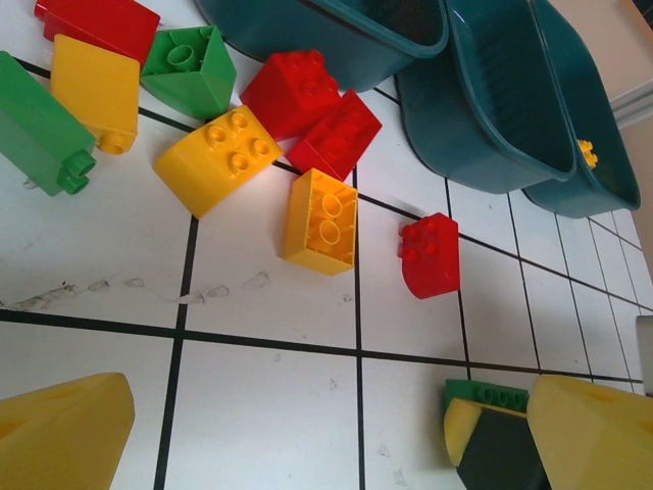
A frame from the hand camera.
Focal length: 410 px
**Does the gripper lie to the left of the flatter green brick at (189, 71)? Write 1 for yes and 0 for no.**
0

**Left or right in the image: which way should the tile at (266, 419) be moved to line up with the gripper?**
Right.

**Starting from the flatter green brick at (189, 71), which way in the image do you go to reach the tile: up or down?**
Down.

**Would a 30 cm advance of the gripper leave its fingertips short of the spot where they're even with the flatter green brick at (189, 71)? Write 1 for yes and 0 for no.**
0

